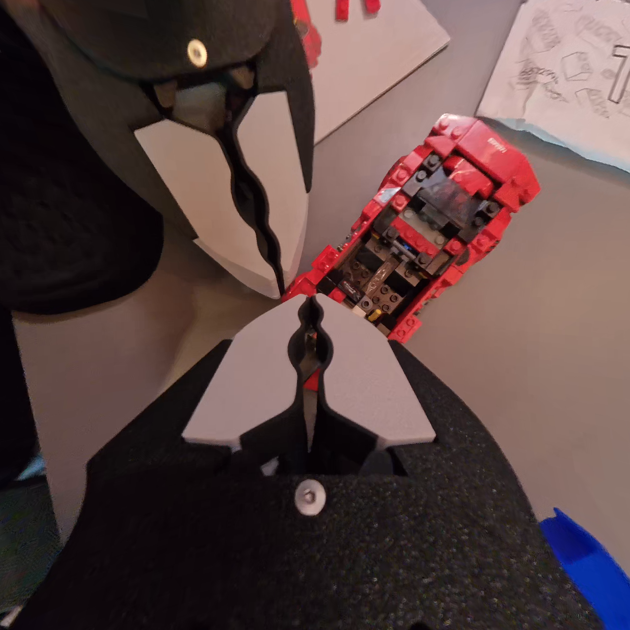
Compute the depth of the white sheet at <368, 74> in camera coordinates. I need it in mm. Answer in JSON.
Answer: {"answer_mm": 172}
Report the depth value at the crumpled printed bag at <562, 68>. I need it in mm. Answer in JSON.
Answer: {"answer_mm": 161}
quick q: the spot at <549, 447> under 100mm from the cam? Answer in JSON.
Answer: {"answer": false}
The spot at <100, 362>: more than 100mm from the lens or not? Answer in JSON.
Answer: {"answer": true}
Looking at this photo, what's the depth of the spot at <508, 247>, in mm? Answer in JSON.
Answer: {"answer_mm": 167}
Depth of the spot at <145, 263> from the viewer, in mm? Answer in JSON.
Answer: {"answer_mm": 172}
Checking: how far is the spot at <127, 386> from my camera right now, in mm? Answer in JSON.
Answer: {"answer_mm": 179}
